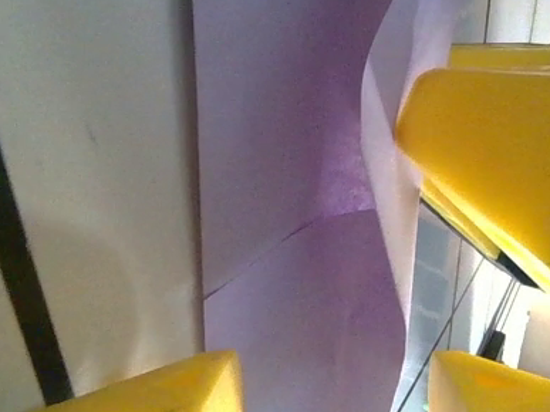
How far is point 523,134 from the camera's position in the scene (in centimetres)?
8.4

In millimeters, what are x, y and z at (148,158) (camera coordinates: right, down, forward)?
(-18, -7, 80)

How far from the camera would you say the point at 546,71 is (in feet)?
0.283

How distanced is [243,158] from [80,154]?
3.4 centimetres

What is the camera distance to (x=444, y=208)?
136mm

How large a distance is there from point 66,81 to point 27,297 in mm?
26

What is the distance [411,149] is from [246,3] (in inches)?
1.43

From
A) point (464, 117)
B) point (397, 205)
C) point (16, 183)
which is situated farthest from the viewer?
point (397, 205)

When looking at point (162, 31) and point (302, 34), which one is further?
point (302, 34)

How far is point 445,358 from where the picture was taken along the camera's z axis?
8.6cm

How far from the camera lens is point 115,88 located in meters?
0.072

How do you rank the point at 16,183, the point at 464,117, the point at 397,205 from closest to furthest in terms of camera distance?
the point at 16,183 < the point at 464,117 < the point at 397,205

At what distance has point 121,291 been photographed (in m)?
0.083

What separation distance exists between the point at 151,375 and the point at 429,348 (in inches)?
8.15

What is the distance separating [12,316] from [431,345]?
229mm

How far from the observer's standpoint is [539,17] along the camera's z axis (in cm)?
30.7

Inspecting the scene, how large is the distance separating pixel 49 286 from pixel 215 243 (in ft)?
0.105

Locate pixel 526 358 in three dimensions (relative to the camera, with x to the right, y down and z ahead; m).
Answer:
(0.325, 0.198, 0.709)

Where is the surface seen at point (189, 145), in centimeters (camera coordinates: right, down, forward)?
(-1.3, -0.9, 8.7)

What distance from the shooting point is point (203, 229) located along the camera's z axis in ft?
0.313

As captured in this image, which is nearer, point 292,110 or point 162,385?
point 162,385

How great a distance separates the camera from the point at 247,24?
9.0cm

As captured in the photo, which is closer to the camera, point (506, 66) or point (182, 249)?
point (182, 249)
